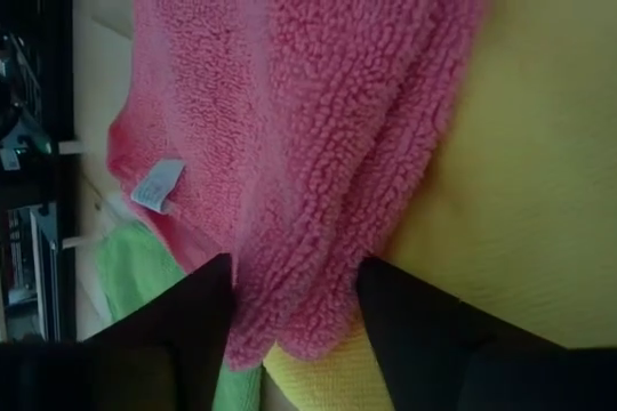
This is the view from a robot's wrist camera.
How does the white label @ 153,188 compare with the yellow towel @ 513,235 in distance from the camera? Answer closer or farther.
Farther.

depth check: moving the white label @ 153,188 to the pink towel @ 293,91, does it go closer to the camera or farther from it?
Closer.

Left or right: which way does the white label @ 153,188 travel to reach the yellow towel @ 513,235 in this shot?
Right.

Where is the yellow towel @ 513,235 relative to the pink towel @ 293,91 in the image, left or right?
Right.

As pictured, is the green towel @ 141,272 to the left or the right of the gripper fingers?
Left.

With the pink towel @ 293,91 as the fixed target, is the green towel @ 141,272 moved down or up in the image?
Up.

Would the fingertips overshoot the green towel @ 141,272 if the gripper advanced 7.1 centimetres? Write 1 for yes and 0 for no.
0

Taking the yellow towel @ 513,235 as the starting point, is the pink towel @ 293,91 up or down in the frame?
Up.

